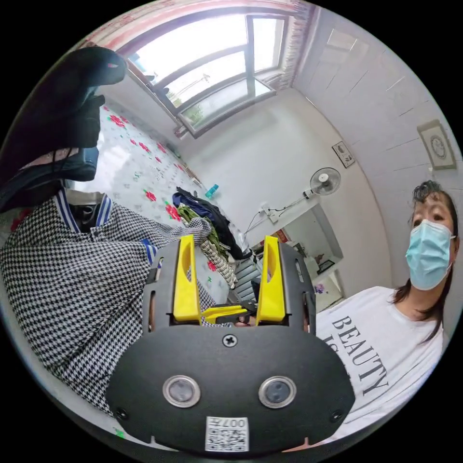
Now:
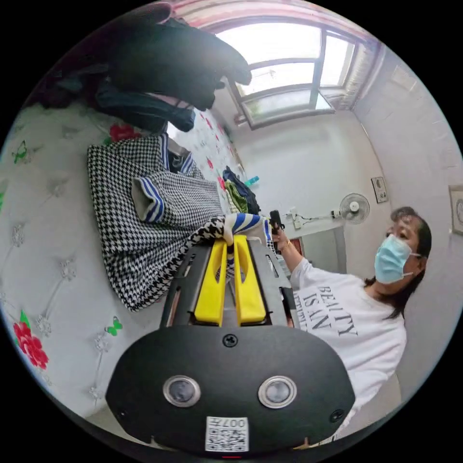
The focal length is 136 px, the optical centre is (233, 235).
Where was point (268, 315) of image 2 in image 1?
on the gripper
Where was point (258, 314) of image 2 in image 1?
moved
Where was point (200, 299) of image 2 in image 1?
moved
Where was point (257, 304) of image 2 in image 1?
moved
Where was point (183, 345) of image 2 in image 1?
on the gripper
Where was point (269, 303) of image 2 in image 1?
moved
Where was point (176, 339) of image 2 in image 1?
on the gripper
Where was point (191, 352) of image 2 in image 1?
on the gripper
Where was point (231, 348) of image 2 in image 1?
on the gripper
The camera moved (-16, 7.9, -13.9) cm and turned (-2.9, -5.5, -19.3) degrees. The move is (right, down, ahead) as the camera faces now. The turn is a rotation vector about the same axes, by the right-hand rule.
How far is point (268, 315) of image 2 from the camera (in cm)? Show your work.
In image 1: it moves with the camera, so can't triangulate
Depth by eye ~ 6.2 cm
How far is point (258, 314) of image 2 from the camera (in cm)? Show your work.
In image 1: it moved, so can't triangulate
Depth by eye ~ 6.3 cm
